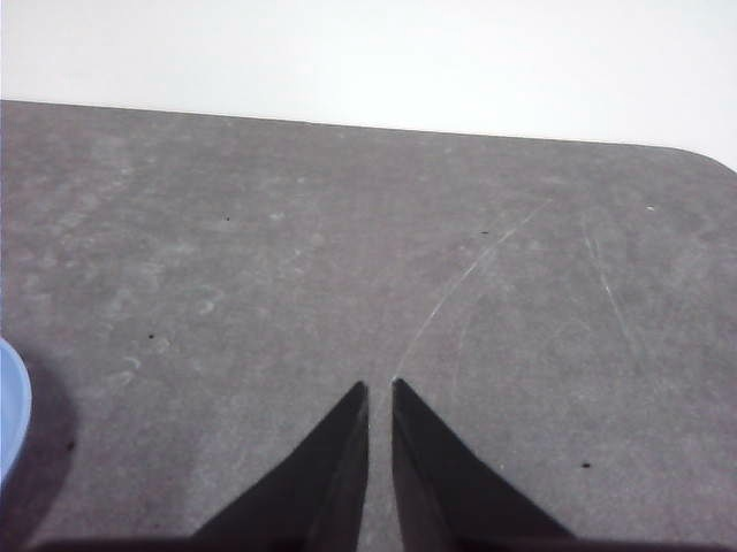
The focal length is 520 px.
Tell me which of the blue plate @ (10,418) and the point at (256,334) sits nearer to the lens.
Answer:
blue plate @ (10,418)
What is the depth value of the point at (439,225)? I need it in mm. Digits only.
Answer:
469
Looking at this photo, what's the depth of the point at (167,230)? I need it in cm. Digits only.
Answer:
41.6
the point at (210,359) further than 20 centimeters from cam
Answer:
Yes.
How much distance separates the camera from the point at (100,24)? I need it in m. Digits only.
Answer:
0.606
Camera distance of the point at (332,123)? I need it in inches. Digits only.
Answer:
26.8
